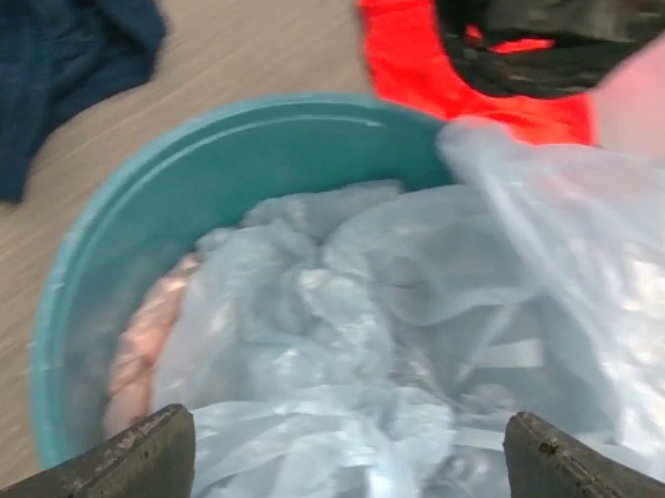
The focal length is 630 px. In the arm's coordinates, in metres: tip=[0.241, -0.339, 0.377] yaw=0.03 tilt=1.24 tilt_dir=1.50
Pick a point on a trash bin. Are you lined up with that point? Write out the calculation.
Trash bin: pixel (288, 144)
Where the gripper would land, going straight down: (282, 478)
Offset right in the image: about -0.003 m
Offset up in the image: about 0.152 m
Image right, in the arm's axes = (cos(yaw), sin(yaw)) = (cos(0.03), sin(0.03)) = (1.000, 0.030)
Image up, in the arm's axes = (-sin(yaw), cos(yaw)) = (-0.030, 1.000)
Move = offset right * image right + offset up * image up = -0.003 * (1.000, 0.030) + 0.152 * (-0.030, 1.000) = (-0.008, 0.152) m
New position = tip + move = (0.241, -0.339) + (-0.008, 0.152) = (0.233, -0.187) m
Distance to move = sqrt((-0.008)^2 + 0.152^2) = 0.152 m
Lined up (within 0.02 m)? 0.152 >= 0.02, so no
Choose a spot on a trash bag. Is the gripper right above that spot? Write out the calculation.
Trash bag: pixel (398, 315)
Where the gripper would land, going straight down: (282, 478)
Offset right in the image: about 0.064 m
Offset up in the image: about 0.092 m
Image right, in the arm's axes = (cos(yaw), sin(yaw)) = (cos(0.03), sin(0.03)) = (1.000, 0.030)
Image up, in the arm's axes = (-sin(yaw), cos(yaw)) = (-0.030, 1.000)
Move = offset right * image right + offset up * image up = 0.064 * (1.000, 0.030) + 0.092 * (-0.030, 1.000) = (0.061, 0.094) m
New position = tip + move = (0.241, -0.339) + (0.061, 0.094) = (0.302, -0.245) m
Distance to move = sqrt(0.061^2 + 0.094^2) = 0.112 m
Lined up (within 0.02 m)? 0.112 >= 0.02, so no
